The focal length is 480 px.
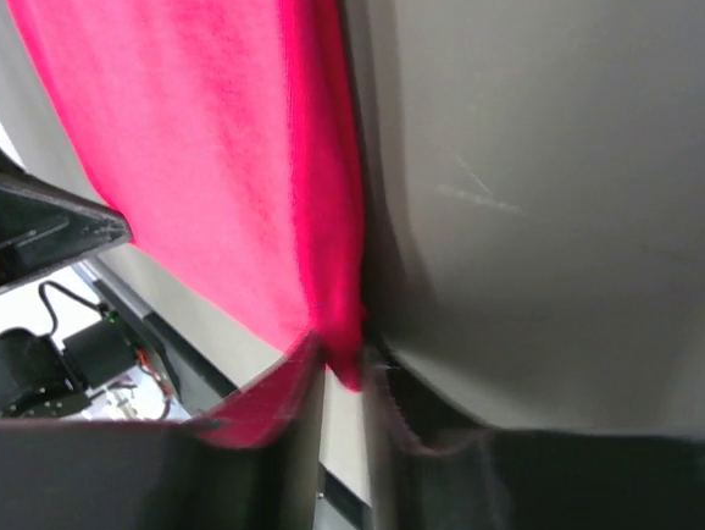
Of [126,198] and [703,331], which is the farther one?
[126,198]

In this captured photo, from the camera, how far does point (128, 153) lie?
0.220 metres

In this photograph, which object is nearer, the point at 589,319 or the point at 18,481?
the point at 18,481

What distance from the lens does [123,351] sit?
497 millimetres

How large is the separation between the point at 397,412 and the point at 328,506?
0.768 ft

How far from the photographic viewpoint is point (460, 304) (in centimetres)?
11.3

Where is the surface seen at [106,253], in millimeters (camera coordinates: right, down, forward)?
(-240, -11, 466)

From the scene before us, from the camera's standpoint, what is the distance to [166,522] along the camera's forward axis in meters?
0.030

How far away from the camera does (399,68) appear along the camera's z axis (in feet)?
0.308

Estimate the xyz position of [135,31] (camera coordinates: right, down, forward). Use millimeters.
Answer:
(-71, -77, 156)

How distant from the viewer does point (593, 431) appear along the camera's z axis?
0.101m

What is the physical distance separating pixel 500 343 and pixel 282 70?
0.265 feet

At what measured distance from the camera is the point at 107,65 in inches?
7.39

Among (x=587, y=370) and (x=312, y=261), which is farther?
(x=312, y=261)

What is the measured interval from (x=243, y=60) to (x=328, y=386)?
130 millimetres

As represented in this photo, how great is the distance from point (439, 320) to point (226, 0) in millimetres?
94

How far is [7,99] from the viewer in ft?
1.551

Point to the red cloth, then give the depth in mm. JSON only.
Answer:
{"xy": [198, 130], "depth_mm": 157}
